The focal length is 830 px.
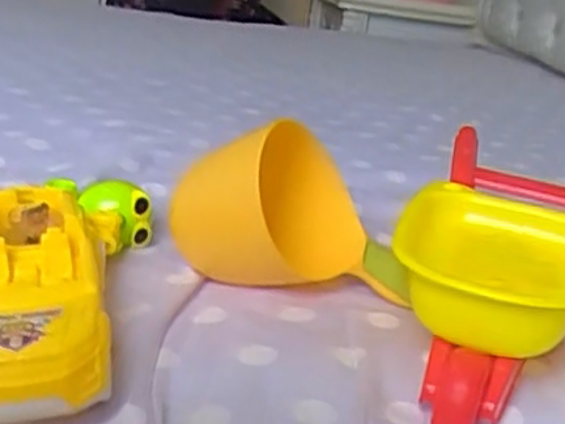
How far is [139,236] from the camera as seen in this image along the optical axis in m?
0.603

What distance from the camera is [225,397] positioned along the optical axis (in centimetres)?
45.2

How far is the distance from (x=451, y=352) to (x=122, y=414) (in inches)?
7.23

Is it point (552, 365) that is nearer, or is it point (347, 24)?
point (552, 365)

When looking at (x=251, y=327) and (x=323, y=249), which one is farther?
(x=323, y=249)

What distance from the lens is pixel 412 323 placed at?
1.828ft

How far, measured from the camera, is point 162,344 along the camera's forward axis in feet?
1.597

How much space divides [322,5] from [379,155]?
1421 mm

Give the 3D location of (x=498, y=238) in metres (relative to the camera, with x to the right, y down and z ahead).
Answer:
(0.147, 0.018, 0.560)

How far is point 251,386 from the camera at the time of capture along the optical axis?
1.521ft

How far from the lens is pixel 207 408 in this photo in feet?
1.449

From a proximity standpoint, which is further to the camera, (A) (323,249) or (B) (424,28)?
(B) (424,28)

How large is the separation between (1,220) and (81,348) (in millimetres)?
143

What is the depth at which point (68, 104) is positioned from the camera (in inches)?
35.77

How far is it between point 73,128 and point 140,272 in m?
0.297

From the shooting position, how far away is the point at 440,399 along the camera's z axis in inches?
17.47

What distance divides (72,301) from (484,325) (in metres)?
0.219

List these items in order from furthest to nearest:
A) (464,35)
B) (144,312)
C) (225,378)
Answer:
(464,35)
(144,312)
(225,378)

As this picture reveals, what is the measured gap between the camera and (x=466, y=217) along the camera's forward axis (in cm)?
56.9

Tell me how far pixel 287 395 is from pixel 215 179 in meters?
0.151

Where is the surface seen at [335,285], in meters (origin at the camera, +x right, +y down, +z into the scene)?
(0.038, 0.052, 0.585)

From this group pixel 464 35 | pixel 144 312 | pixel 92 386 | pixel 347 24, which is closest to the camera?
pixel 92 386

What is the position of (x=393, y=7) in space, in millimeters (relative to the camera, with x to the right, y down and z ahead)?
(254, -470, 1903)
